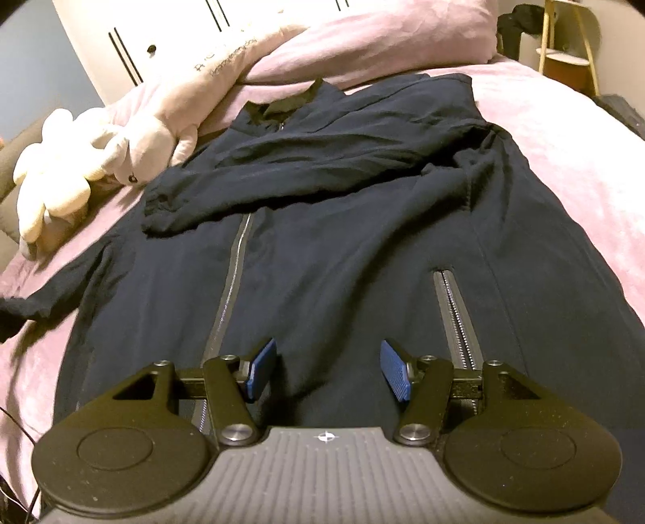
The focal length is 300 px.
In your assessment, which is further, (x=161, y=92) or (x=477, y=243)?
(x=161, y=92)

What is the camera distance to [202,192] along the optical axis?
35.8cm

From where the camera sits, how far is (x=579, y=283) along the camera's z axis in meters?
0.150

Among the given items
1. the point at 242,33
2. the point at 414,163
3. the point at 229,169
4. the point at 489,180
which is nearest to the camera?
the point at 489,180

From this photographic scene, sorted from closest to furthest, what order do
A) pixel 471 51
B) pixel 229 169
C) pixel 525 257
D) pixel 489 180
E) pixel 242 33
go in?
pixel 525 257
pixel 489 180
pixel 229 169
pixel 471 51
pixel 242 33

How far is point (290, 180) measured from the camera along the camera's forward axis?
305 mm

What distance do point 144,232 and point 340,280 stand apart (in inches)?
12.89

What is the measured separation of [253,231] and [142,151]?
1.584 feet

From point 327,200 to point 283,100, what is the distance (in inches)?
14.54

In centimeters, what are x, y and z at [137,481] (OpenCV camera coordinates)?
(-3.4, 3.7, 3.6)

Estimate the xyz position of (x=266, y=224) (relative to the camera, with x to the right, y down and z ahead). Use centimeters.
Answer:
(-6.0, -5.0, 29.5)

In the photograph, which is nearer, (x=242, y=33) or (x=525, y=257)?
(x=525, y=257)

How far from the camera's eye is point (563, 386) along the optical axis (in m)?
0.121

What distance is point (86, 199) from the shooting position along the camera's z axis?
63.4cm

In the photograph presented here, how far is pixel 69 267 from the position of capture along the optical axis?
1.287ft

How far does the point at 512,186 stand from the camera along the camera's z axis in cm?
21.6

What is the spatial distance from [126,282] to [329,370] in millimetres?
291

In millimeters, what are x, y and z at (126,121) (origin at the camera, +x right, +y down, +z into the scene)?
(-714, -547, 800)

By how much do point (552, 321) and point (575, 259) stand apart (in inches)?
2.21

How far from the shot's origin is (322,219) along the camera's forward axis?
26.4 cm

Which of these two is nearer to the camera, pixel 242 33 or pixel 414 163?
pixel 414 163

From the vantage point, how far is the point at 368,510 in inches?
1.48

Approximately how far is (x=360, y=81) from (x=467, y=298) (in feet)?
1.785
